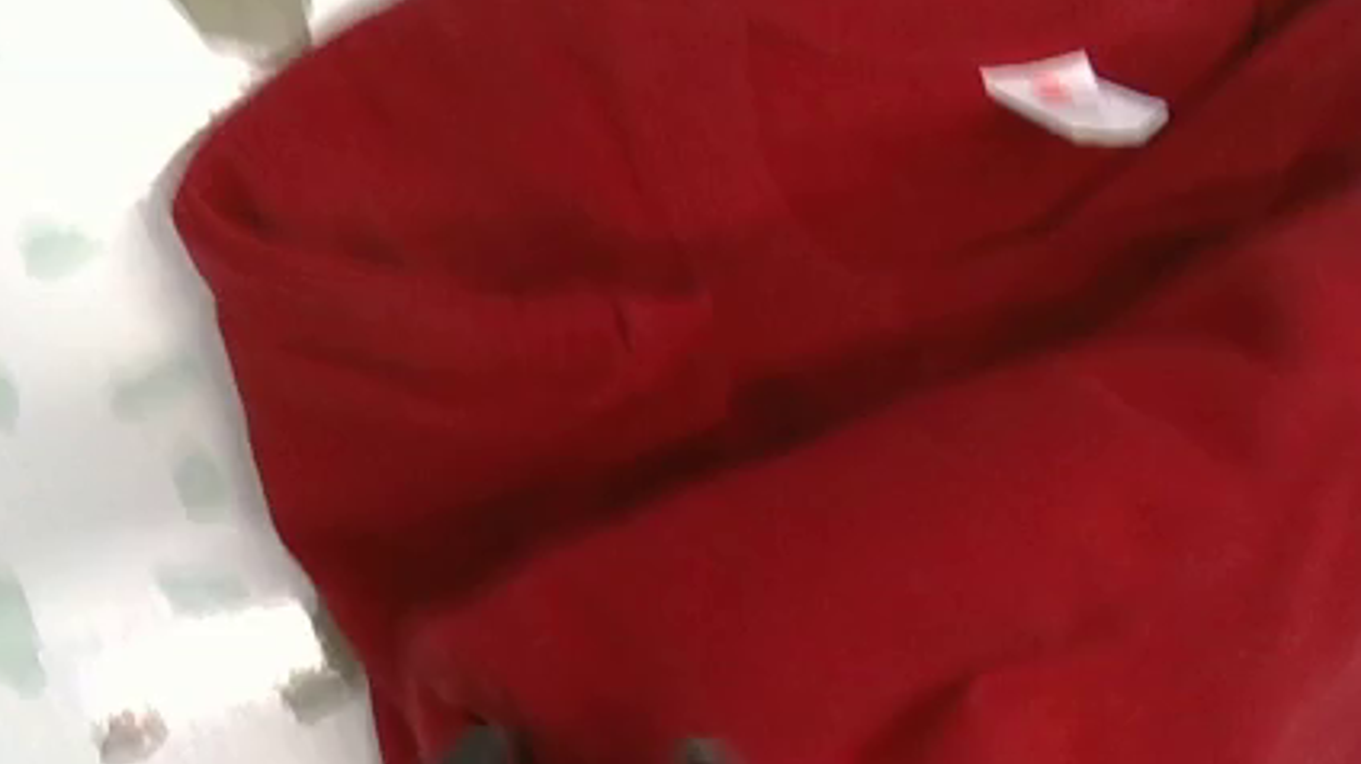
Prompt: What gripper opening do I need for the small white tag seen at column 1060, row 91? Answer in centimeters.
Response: 1.5 cm

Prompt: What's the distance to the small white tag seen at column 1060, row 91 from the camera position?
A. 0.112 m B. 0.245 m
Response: B. 0.245 m

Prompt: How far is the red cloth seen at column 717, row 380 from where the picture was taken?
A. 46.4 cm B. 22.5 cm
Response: B. 22.5 cm

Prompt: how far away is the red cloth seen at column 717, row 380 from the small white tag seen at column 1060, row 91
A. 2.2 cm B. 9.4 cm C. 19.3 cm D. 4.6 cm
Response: B. 9.4 cm

